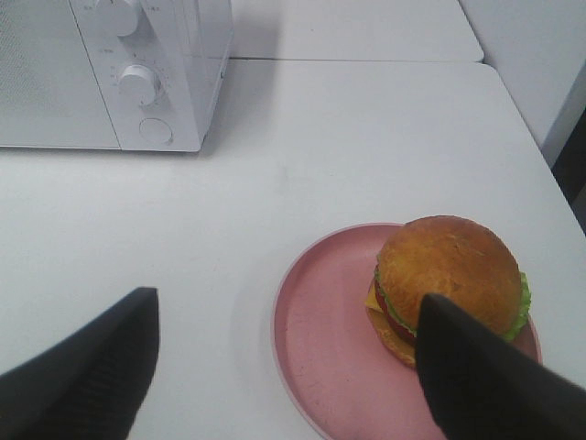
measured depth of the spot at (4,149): 556 mm
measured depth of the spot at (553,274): 433 mm
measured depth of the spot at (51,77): 467 mm
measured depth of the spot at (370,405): 342 mm
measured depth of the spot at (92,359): 78 mm
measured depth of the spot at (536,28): 583 mm
